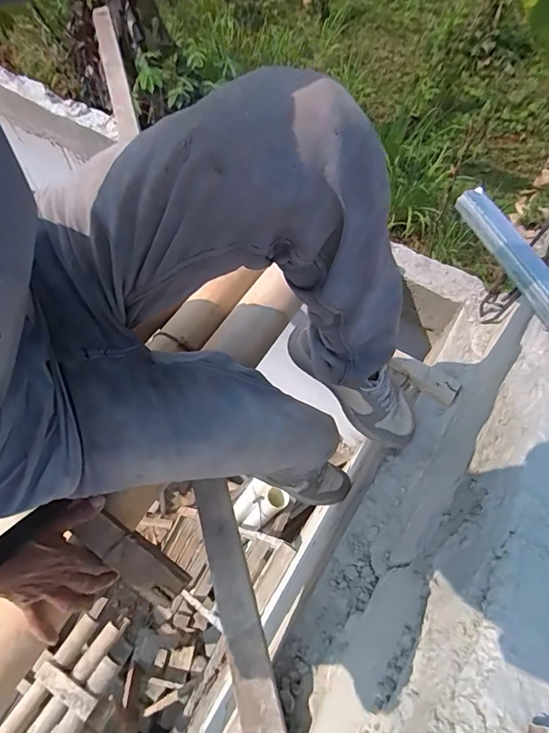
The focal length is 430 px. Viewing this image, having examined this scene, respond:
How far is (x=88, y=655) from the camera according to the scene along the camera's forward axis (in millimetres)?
1734

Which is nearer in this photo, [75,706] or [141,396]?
[141,396]

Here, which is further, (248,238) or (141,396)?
(141,396)

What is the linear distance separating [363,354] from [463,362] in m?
0.361

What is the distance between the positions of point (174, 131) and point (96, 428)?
0.292m

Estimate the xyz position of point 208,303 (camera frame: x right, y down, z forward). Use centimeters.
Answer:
(-10.7, -10.2, 69.8)

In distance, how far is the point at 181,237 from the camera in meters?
0.335

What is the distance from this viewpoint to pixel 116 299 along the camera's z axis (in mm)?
417

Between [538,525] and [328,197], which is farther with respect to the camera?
[538,525]

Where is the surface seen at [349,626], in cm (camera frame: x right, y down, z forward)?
(10.8, 37.2, 61.4)

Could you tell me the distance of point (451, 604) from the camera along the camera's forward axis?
14.47 inches

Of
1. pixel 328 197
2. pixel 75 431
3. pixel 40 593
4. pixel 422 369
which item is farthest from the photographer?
pixel 422 369

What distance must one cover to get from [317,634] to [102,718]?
70.09 inches

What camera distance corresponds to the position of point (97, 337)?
43.2cm

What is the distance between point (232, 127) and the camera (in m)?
0.269

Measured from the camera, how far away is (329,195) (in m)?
0.285

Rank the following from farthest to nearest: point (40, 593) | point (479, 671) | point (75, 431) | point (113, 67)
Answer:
1. point (113, 67)
2. point (40, 593)
3. point (75, 431)
4. point (479, 671)

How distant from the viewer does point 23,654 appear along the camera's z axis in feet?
1.659

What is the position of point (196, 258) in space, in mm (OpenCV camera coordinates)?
(-64, -89, 352)

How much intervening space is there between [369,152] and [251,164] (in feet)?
0.290

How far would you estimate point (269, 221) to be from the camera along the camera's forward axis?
0.307 m

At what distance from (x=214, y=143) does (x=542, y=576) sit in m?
0.420

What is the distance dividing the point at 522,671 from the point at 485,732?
0.051 meters
